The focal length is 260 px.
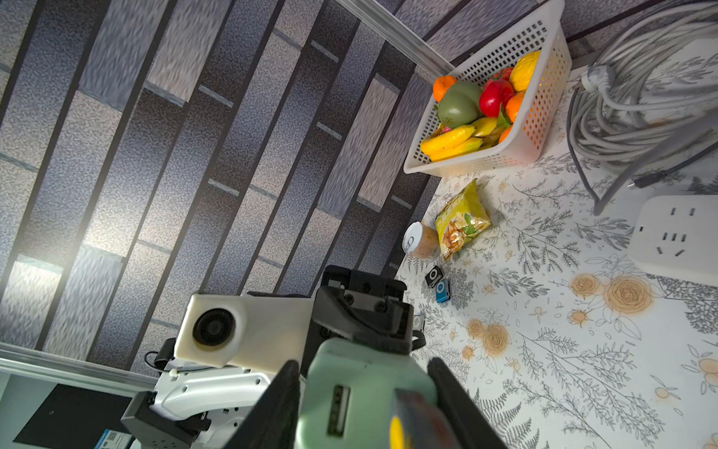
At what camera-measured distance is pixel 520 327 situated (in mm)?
383

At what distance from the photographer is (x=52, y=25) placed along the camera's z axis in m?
0.509

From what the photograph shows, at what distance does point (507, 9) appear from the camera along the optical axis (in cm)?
49.0

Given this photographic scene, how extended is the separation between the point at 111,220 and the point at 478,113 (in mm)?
842

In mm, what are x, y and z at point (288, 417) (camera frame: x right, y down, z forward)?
(-21, 55, 81)

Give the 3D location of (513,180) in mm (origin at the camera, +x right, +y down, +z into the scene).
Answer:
(292, -78, 500)

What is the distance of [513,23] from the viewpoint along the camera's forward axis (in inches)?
19.98

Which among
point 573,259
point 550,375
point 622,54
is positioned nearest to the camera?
point 550,375

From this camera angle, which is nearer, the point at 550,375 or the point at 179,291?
the point at 550,375

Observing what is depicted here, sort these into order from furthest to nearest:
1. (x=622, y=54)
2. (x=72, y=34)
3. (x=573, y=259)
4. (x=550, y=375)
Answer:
(x=72, y=34) > (x=622, y=54) > (x=573, y=259) > (x=550, y=375)

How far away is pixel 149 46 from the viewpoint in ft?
1.823

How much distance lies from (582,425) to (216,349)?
0.373 m

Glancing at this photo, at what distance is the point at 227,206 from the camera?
2.145ft

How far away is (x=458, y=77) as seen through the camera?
2.187 feet

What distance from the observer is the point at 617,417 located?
263 millimetres

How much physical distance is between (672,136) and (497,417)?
15.02 inches

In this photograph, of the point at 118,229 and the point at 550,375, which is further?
the point at 118,229

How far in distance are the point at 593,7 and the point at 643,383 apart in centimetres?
50.0

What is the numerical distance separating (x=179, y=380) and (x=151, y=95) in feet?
1.830

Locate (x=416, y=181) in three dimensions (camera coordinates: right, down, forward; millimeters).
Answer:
(169, -117, 774)

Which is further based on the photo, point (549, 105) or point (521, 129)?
point (549, 105)

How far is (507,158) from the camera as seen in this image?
457 millimetres

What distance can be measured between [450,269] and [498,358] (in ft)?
0.624
